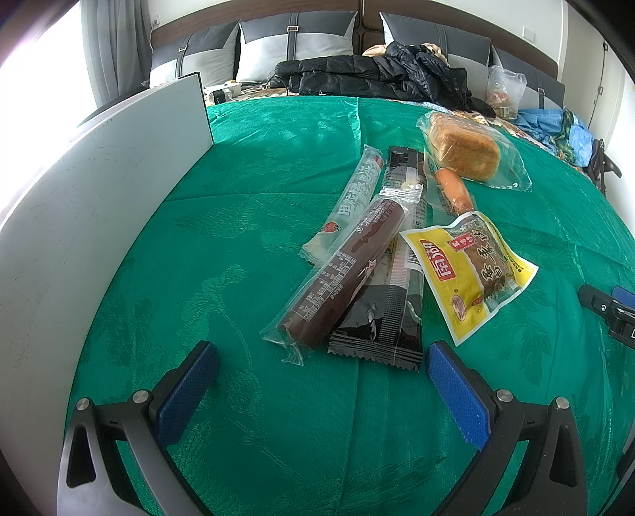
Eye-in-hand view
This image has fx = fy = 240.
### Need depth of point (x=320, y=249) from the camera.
12.6 cm

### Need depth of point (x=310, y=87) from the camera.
61.6 cm

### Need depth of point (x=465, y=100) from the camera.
60.5 cm

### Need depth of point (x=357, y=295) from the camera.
11.3 cm

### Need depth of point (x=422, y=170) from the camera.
18.2 cm

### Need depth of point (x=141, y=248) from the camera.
15.2 cm

